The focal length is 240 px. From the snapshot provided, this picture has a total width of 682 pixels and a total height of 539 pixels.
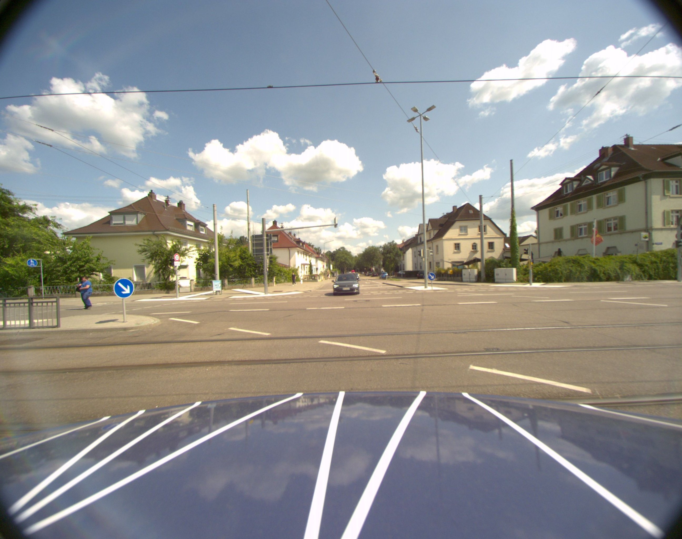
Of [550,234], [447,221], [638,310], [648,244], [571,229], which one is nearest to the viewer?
[638,310]

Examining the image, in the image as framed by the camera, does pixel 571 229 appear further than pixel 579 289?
Yes

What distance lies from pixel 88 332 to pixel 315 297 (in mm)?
11346

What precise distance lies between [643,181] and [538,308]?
2988cm

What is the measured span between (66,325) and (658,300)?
812 inches

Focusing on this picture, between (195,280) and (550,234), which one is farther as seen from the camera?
(550,234)

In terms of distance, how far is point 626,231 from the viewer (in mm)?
25609

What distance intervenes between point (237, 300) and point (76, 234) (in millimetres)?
22111

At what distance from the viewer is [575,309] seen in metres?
7.91

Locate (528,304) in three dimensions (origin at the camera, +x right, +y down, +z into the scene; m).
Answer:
(7.09, 1.21, 9.12)

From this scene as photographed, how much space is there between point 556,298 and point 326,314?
32.7 ft

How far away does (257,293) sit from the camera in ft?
71.3

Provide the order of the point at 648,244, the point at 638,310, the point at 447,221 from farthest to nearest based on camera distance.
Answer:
1. the point at 447,221
2. the point at 648,244
3. the point at 638,310

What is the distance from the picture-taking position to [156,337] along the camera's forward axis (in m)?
6.41

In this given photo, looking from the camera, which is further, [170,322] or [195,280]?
[195,280]

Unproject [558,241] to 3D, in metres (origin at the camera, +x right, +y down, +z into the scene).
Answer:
(30.05, -4.21, 33.32)

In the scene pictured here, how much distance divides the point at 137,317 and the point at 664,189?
43113 millimetres

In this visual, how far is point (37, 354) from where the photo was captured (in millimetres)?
5382

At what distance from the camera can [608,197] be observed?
90.1ft

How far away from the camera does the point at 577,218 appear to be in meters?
30.6

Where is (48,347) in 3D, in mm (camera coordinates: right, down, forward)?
(-7122, 1831, 5800)

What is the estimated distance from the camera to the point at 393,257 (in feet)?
167

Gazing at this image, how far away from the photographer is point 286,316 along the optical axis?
8610 mm
